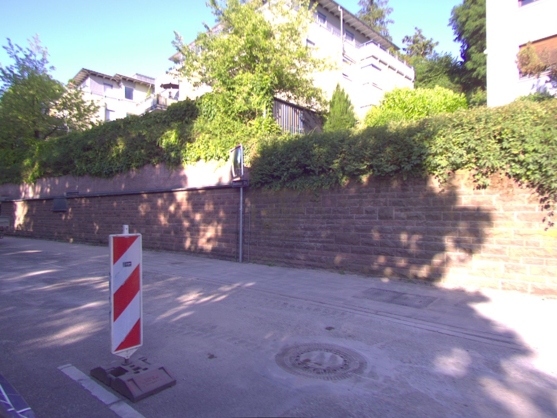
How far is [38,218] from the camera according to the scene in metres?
20.0

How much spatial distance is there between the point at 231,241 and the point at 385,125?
5.56 meters

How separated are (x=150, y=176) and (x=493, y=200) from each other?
41.6 ft

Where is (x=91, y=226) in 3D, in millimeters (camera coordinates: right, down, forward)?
(-9021, 843, 16555)

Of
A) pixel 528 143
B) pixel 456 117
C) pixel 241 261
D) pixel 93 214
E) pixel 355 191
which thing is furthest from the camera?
pixel 93 214

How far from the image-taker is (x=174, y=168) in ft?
45.1

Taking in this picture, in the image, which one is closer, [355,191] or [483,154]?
[483,154]

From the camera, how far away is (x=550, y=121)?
6269mm

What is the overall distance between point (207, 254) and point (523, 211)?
863cm

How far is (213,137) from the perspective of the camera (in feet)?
41.4

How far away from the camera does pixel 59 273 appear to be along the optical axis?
8.63 meters

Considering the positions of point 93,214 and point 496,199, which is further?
point 93,214

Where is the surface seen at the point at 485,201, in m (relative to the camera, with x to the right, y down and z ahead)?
(3.87, -0.15, 6.61)

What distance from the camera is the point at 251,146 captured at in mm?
11268

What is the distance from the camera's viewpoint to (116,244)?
15.1 metres

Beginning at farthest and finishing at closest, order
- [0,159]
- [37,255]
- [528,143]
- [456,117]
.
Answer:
[0,159], [37,255], [456,117], [528,143]

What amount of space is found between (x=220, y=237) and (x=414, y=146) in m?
6.45

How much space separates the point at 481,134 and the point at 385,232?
2.64 m

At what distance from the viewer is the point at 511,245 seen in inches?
247

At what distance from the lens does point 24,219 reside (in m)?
21.1

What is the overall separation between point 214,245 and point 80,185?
457 inches

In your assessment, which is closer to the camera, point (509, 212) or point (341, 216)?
point (509, 212)

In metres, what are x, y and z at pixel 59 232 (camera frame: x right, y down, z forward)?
(-11.76, 1.24, 18.38)
